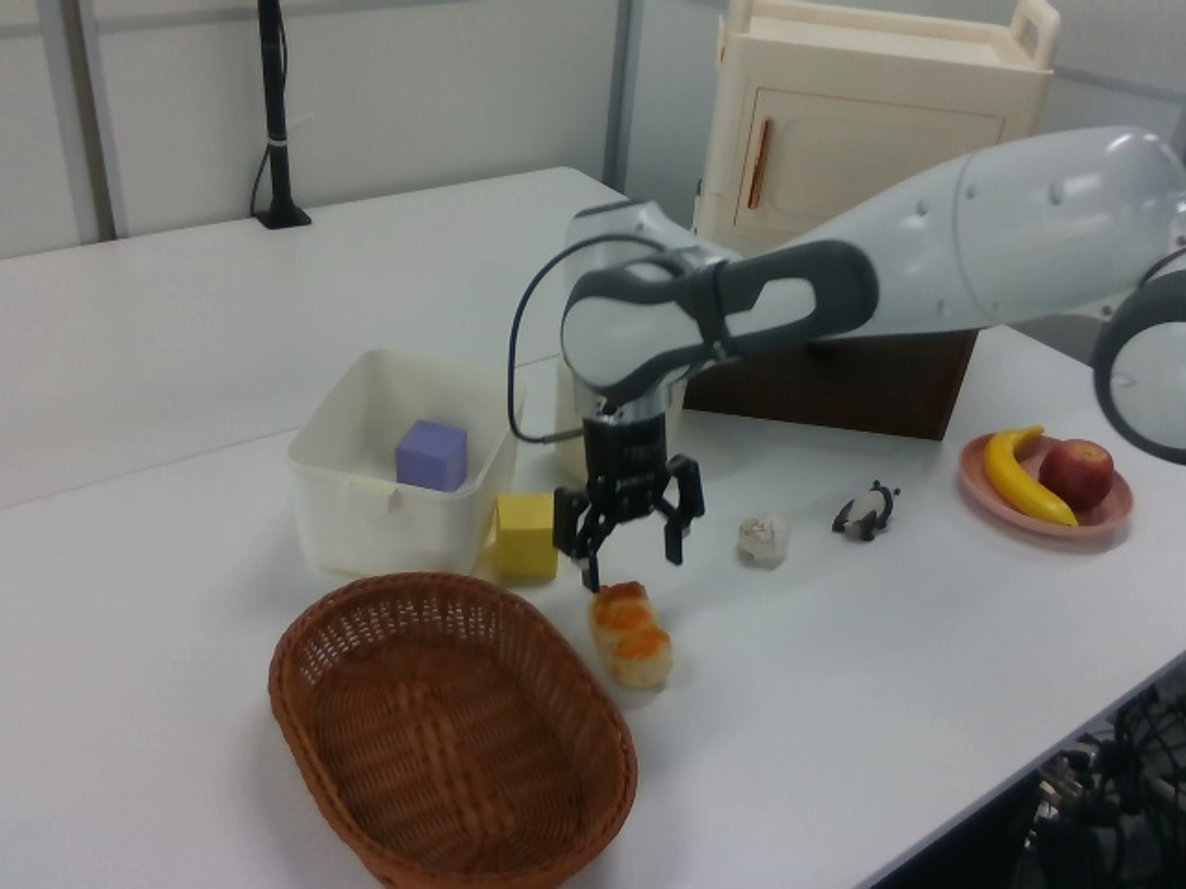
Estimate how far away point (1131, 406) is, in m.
0.590
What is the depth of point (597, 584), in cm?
103.4
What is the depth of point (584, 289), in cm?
82.7
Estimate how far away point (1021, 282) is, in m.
0.667
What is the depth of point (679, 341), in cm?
78.6
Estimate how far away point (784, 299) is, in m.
0.730
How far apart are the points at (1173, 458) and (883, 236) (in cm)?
21.6
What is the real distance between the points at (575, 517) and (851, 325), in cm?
36.1
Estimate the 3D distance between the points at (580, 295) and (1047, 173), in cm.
32.8
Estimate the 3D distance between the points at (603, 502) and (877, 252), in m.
0.389
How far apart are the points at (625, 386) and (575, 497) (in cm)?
19.1
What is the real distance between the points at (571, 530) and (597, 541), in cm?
3.1
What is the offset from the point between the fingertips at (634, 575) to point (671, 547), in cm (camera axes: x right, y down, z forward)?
3.6, -2.5, 1.4
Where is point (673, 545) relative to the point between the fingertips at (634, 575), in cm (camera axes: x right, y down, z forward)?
3.7, -2.7, 1.0
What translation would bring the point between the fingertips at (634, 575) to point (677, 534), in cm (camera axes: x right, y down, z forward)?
4.0, -3.9, -0.2
